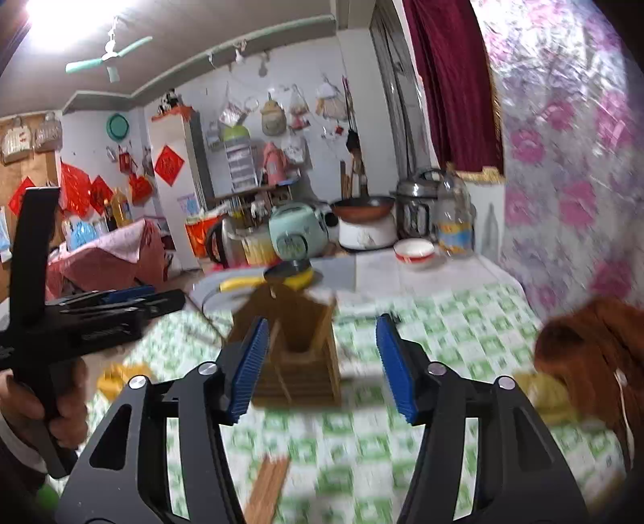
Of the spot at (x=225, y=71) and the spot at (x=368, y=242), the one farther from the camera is the spot at (x=225, y=71).
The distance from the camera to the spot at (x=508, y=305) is seventeen inches.
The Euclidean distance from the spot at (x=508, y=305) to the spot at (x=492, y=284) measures four inches.
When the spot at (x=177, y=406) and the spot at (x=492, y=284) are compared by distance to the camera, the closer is the spot at (x=177, y=406).
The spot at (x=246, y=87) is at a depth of seventy-nine inches.
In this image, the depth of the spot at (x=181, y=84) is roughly seventy-seven inches.
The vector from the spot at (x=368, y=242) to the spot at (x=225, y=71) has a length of ninety-nine inches.
